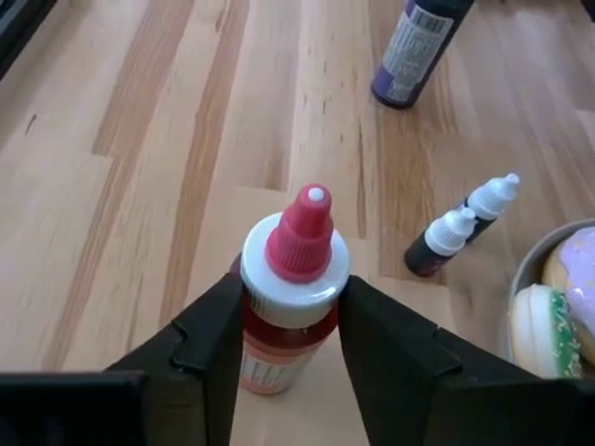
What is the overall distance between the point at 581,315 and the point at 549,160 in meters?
0.138

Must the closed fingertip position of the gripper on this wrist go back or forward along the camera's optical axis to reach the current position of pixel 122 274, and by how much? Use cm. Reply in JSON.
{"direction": "forward", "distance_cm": 7.4}

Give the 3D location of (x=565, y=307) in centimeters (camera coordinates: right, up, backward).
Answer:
(11.1, -3.5, -17.5)

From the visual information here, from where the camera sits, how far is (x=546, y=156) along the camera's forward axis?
0.294m

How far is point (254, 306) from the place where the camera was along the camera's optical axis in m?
0.100

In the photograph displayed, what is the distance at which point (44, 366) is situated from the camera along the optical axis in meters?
0.155

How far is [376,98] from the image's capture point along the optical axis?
0.292m

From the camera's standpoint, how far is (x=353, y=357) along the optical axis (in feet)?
0.312

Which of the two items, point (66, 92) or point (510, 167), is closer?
point (66, 92)

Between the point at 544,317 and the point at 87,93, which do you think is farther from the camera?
the point at 87,93

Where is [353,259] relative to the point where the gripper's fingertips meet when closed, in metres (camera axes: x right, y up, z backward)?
(0.029, 0.001, -0.106)

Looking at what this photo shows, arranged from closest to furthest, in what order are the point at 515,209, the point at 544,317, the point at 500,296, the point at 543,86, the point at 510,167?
the point at 544,317
the point at 500,296
the point at 515,209
the point at 510,167
the point at 543,86

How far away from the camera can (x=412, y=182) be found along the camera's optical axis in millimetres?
255

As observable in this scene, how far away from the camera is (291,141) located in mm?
253

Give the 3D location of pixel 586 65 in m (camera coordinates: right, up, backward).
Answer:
(0.254, 0.139, -0.375)

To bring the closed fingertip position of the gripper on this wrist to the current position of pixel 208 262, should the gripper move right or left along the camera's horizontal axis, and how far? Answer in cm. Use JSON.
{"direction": "left", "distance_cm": 4.5}

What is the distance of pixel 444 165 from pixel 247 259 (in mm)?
207

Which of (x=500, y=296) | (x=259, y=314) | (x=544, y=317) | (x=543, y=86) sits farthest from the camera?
(x=543, y=86)

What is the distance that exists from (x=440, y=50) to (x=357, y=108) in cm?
6.1

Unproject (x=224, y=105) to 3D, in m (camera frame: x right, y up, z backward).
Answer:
(-0.047, 0.076, -0.258)

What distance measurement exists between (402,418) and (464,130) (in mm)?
260

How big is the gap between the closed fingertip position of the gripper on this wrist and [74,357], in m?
0.112

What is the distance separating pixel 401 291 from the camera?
211 mm

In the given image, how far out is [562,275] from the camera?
206 millimetres

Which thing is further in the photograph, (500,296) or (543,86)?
(543,86)

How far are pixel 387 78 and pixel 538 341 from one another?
185 millimetres

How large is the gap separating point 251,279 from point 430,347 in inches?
1.70
